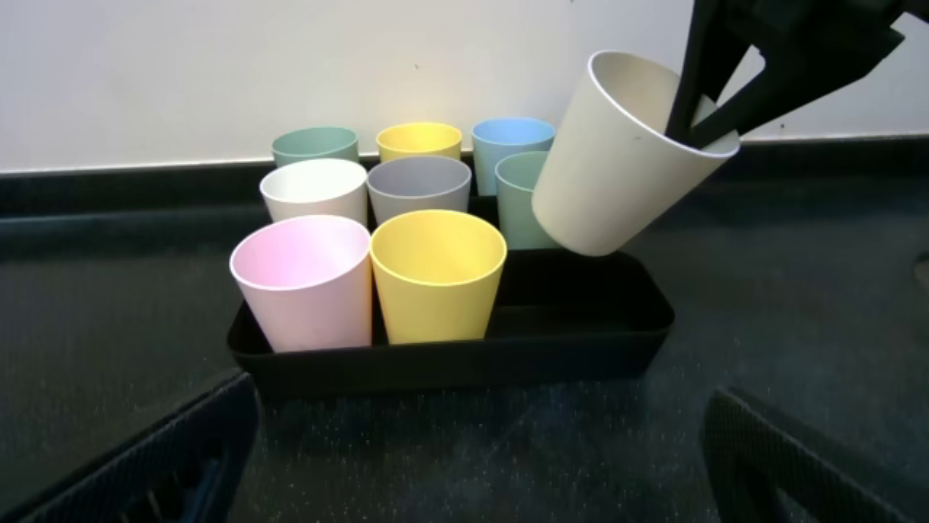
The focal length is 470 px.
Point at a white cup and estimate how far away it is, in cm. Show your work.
Location: (314, 186)
Opposite edges: (262, 191), (366, 191)
Size in pixels = 366 − 262 = 104 px
Physical size ≈ 7.9 cm
Distance from the camera = focal length × physical size / size in pixels = 470 × 7.9 / 104 = 35.7 cm
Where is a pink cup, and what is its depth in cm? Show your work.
Location: (301, 260)
Opposite edges: (298, 217), (303, 349)
Size in pixels = √((303 − 298)² + (349 − 217)²) = 132 px
Physical size ≈ 8.2 cm
Distance from the camera = focal length × physical size / size in pixels = 470 × 8.2 / 132 = 29.2 cm
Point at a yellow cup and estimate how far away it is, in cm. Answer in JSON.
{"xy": [437, 247], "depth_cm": 31.4}
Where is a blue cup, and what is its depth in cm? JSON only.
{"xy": [514, 131], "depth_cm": 47.9}
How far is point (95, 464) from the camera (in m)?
0.069
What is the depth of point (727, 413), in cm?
8.1
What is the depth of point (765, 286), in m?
0.386
